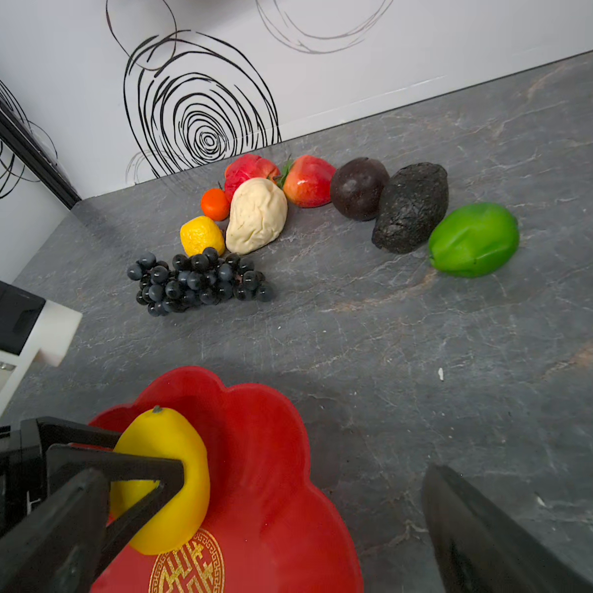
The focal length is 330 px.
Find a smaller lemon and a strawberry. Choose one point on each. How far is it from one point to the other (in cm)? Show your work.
Smaller lemon: pixel (200, 233), depth ≈ 40.5 cm
Strawberry: pixel (250, 167), depth ≈ 41.5 cm
Offset in the image plane ≈ 9.9 cm
Depth offset = 41.5 - 40.5 = 1.0 cm
Straight-line distance = sqrt(offset in the image plane^2 + depth offset^2) = sqrt(9.9^2 + 1.0^2) = 10.0 cm
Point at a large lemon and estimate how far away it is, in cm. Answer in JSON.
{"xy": [161, 433], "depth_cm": 22.6}
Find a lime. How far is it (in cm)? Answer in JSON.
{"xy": [474, 241], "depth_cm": 24.7}
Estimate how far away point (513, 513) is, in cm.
18.4
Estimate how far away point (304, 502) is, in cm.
19.0
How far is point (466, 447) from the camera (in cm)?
21.0
